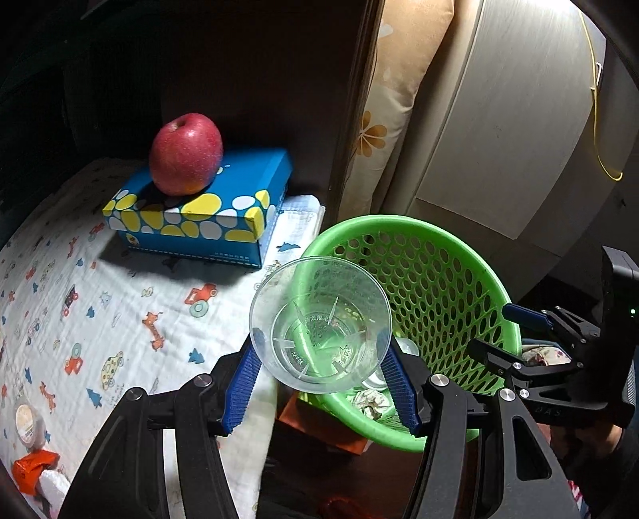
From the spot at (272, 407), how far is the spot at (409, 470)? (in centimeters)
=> Estimated: 74.9 cm.
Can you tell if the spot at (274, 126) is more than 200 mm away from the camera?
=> Yes
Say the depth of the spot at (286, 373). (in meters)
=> 0.103 m or so.
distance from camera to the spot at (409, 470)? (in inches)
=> It's about 22.7 in away.
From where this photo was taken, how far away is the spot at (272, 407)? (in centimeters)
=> I'd say 19.4 cm.
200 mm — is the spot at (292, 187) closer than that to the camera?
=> No
